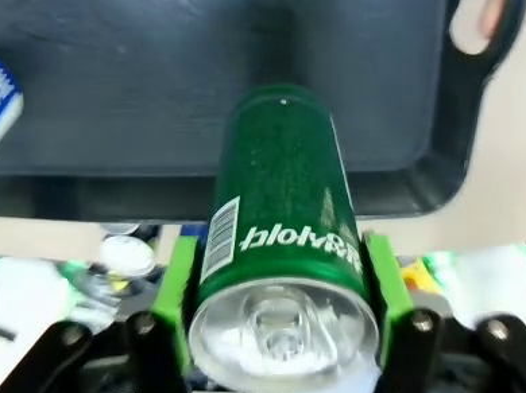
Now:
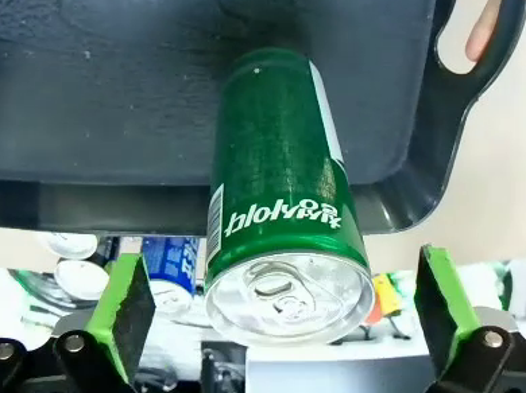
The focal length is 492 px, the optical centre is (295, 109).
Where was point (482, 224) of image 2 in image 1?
[509, 204]
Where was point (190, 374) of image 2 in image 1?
hidden
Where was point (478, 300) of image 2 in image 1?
[511, 285]
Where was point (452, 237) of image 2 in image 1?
[481, 218]
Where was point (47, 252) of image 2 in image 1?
[92, 243]
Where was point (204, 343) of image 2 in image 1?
hidden
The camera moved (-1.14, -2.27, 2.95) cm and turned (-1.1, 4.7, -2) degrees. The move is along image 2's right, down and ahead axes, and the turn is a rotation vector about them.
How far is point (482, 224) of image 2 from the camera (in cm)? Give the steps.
In image 1: (509, 204)
Lens distortion: too large to triangulate
Depth by eye: about 54.2 cm
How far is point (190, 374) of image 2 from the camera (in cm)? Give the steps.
In image 1: hidden, so can't triangulate
Depth by eye: about 91.7 cm
